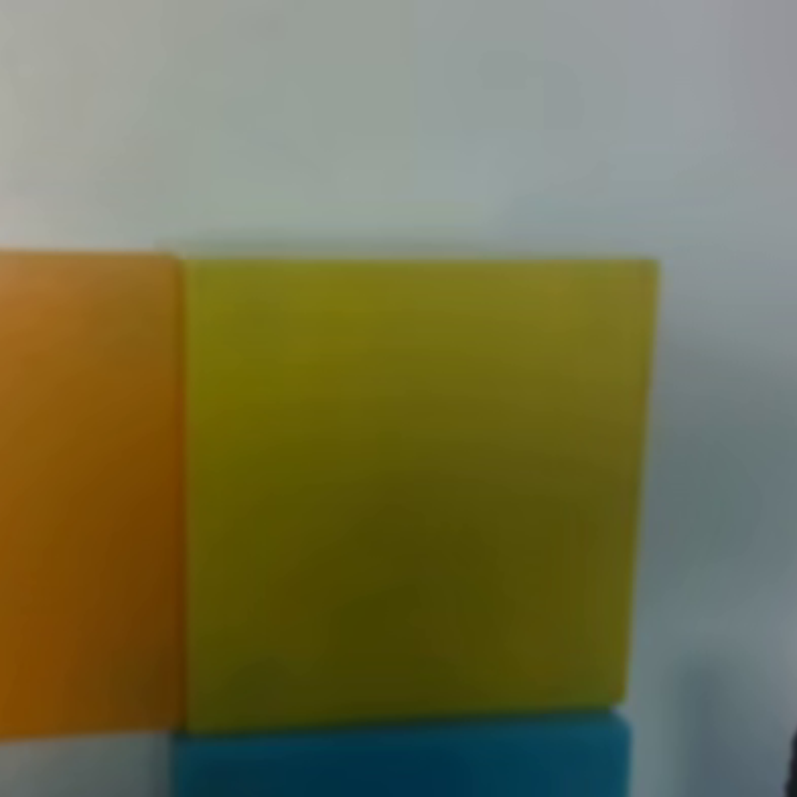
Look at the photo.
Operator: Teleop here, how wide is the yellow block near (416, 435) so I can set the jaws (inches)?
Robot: 1.5 inches
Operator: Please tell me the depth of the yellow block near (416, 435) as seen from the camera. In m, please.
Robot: 0.103 meters
